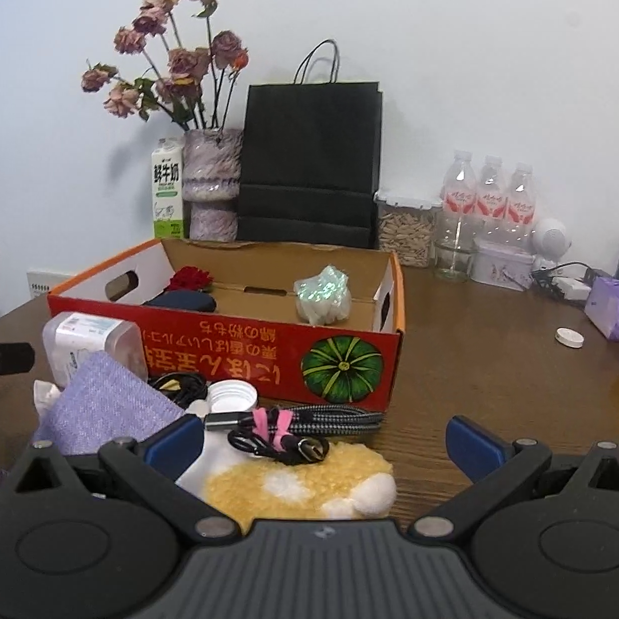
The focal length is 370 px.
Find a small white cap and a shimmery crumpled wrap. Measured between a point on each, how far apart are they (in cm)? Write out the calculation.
Small white cap: pixel (569, 338), depth ≈ 40.9 cm
Shimmery crumpled wrap: pixel (323, 295), depth ≈ 38.6 cm
Offset in the image plane ≈ 32.1 cm
Depth offset = 40.9 - 38.6 = 2.3 cm
Total distance = √(offset in the image plane² + depth offset²) = √(32.1² + 2.3²) = 32.2 cm
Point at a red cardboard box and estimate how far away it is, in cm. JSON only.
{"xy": [226, 338], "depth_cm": 27.2}
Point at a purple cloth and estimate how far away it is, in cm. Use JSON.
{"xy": [105, 408], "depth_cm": 21.2}
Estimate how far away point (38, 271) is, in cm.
105.4
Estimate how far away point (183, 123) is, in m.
0.629
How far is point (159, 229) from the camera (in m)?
0.751
